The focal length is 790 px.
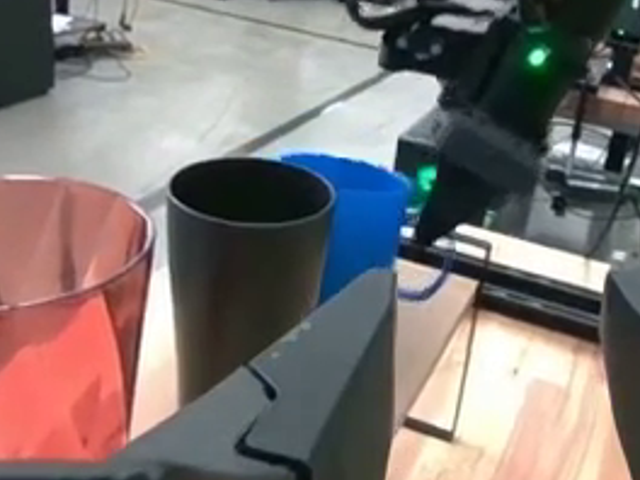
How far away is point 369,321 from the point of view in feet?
0.288

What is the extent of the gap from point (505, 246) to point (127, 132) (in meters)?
2.715

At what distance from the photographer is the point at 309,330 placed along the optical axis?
87 mm

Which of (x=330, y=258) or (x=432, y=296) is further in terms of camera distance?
(x=432, y=296)

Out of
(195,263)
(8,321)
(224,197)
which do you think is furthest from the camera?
(224,197)

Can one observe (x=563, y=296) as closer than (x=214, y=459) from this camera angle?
No

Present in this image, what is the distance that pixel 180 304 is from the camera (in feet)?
1.263

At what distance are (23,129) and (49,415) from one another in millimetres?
3310

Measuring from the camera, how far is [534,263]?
2.956 ft

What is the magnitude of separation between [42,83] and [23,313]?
3691 mm

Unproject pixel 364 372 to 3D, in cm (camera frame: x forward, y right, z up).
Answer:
(7.9, 0.5, -1.3)

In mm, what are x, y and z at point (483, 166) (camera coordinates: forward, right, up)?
(467, 100, 45)

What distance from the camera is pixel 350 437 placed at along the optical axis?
0.245 ft

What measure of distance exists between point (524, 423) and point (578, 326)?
167 millimetres

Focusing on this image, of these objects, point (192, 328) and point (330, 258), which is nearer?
point (192, 328)

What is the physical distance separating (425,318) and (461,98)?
15.4 centimetres

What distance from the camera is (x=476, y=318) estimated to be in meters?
0.809

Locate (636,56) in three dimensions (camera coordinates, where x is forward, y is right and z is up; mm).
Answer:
(1778, 764, 440)

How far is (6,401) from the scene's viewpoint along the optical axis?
9.81 inches

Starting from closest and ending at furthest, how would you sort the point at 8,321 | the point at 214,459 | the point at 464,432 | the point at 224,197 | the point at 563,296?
the point at 214,459, the point at 8,321, the point at 224,197, the point at 464,432, the point at 563,296

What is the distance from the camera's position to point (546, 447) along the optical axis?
64.5 centimetres

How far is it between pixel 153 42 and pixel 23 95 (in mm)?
1200

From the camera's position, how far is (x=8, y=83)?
11.484 ft
